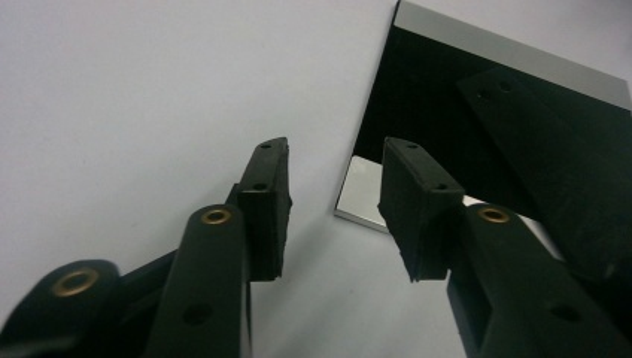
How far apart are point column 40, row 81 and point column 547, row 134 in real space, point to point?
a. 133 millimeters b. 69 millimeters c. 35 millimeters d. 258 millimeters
d.
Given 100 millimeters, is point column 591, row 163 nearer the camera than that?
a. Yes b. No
b.
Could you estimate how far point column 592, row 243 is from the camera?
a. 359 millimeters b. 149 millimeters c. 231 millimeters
b.
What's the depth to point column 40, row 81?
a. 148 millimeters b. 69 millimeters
a.
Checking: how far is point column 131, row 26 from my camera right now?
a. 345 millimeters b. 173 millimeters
b.
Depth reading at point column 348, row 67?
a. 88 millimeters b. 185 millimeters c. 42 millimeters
b.
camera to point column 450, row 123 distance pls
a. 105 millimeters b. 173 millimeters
b.
